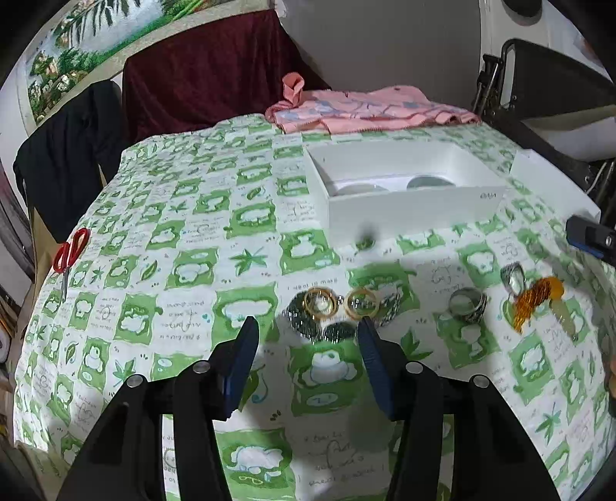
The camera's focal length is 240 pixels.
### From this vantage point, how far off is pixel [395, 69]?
Approximately 56.7cm.

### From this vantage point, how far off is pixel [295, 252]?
Approximately 18.2cm.

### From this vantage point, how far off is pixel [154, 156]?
Approximately 40.5cm.

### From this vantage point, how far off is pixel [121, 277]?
Approximately 17.7cm.

